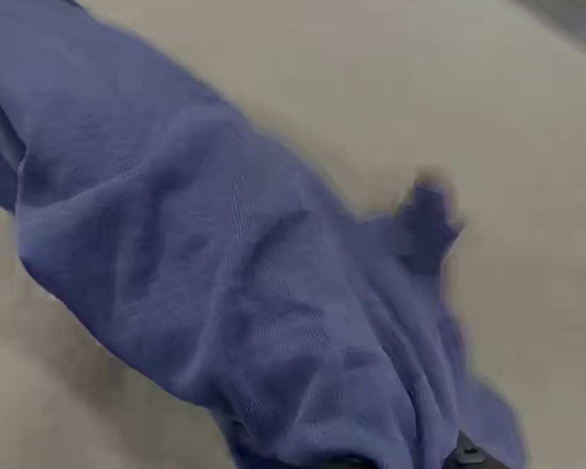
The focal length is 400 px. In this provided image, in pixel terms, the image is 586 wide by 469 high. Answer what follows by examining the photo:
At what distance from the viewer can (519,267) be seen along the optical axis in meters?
0.370

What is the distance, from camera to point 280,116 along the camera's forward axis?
17.04 inches

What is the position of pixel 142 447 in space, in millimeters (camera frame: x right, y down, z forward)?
(-121, 151, 264)

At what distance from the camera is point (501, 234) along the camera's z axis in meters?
0.389

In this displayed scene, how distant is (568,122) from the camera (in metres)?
0.522

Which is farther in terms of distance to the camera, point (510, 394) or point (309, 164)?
point (309, 164)

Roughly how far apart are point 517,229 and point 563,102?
0.341m

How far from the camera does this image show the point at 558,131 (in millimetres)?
503

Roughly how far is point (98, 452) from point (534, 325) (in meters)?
0.405

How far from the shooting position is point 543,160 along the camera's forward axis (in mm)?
462

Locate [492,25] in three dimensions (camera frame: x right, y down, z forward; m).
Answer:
(0.354, -0.413, 0.640)

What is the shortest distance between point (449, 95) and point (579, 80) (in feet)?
1.220

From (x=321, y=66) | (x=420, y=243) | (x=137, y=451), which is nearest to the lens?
(x=137, y=451)

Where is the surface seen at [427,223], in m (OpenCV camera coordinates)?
(0.129, -0.012, 0.371)

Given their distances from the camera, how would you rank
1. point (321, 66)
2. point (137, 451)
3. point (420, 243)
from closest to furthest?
point (137, 451), point (420, 243), point (321, 66)

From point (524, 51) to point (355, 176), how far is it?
19.78 inches

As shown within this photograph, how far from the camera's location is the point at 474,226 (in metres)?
0.391

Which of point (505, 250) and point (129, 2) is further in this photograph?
point (129, 2)

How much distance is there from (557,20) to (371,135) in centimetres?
253.6

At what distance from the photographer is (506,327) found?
33.5 cm

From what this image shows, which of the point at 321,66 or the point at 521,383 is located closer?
the point at 521,383

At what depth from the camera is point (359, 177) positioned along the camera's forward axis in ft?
1.325

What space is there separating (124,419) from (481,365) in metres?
0.300
